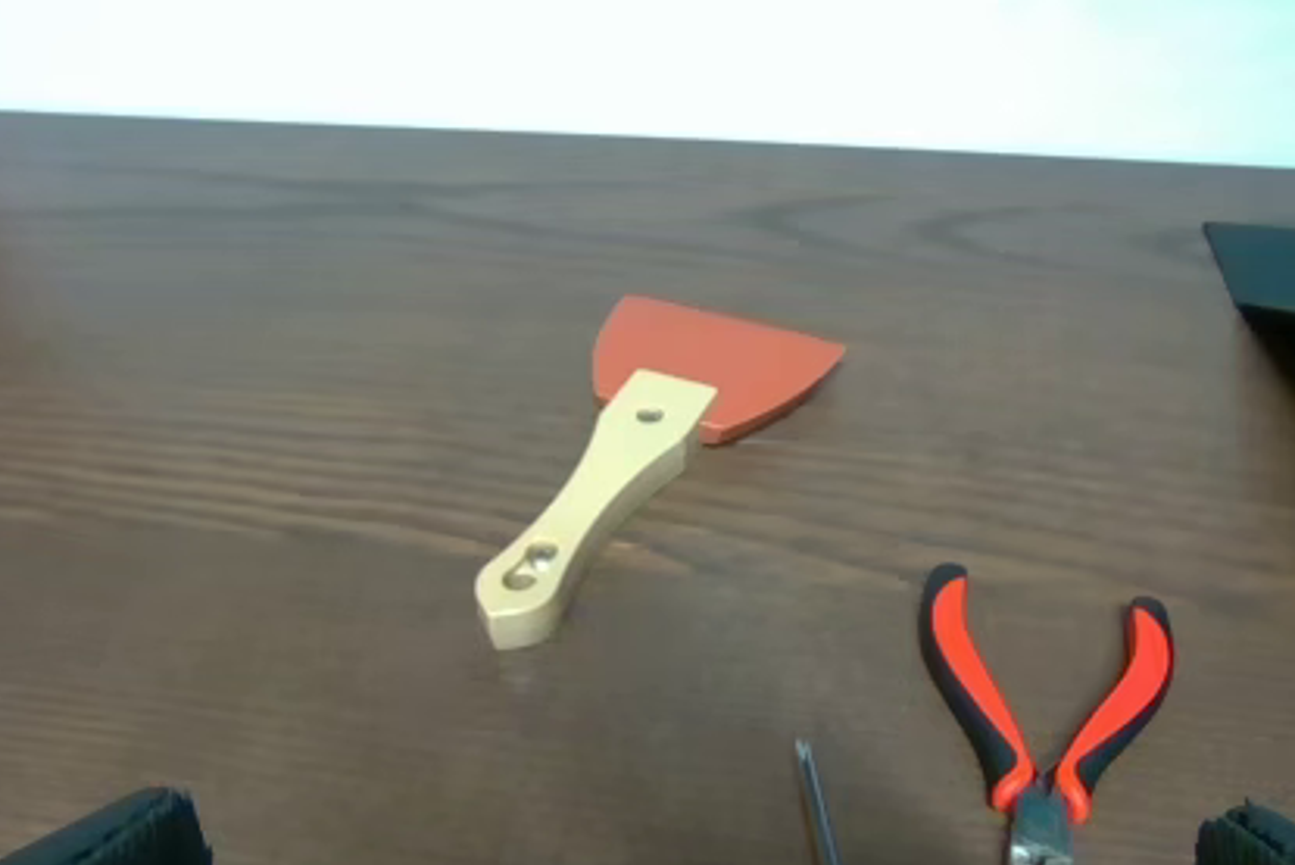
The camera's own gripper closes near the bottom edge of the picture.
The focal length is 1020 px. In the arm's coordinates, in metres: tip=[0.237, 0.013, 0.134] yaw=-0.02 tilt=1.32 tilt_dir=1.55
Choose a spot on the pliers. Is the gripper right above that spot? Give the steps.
Pliers: pixel (1050, 804)
Where the gripper would land: below the image
Gap right in the image ≈ 0.087 m
Gap up in the image ≈ 0.092 m
Image right, in the arm's axes = (cos(yaw), sin(yaw)) = (cos(-0.02), sin(-0.02)) = (1.000, -0.020)
Image up, in the arm's axes = (-sin(yaw), cos(yaw)) = (0.020, 1.000)
Move = gap right * image right + gap up * image up = 0.087 * (1.000, -0.020) + 0.092 * (0.020, 1.000) = (0.089, 0.090) m
Goal = tip + move = (0.237, 0.013) + (0.089, 0.090) = (0.326, 0.103) m
Distance to move = sqrt(0.089^2 + 0.090^2) = 0.127 m
Lined up (within 0.02 m)? 0.127 >= 0.02, so no
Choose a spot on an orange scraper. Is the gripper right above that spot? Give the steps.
Orange scraper: pixel (703, 373)
Where the gripper would land: below the image
Gap right in the image ≈ 0.000 m
Gap up in the image ≈ 0.274 m
Image right, in the arm's axes = (cos(yaw), sin(yaw)) = (cos(-0.02), sin(-0.02)) = (1.000, -0.020)
Image up, in the arm's axes = (-sin(yaw), cos(yaw)) = (0.020, 1.000)
Move = gap right * image right + gap up * image up = 0.000 * (1.000, -0.020) + 0.274 * (0.020, 1.000) = (0.005, 0.274) m
Goal = tip + move = (0.237, 0.013) + (0.005, 0.274) = (0.242, 0.287) m
Distance to move = sqrt(0.005^2 + 0.274^2) = 0.274 m
Lined up (within 0.02 m)? 0.274 >= 0.02, so no
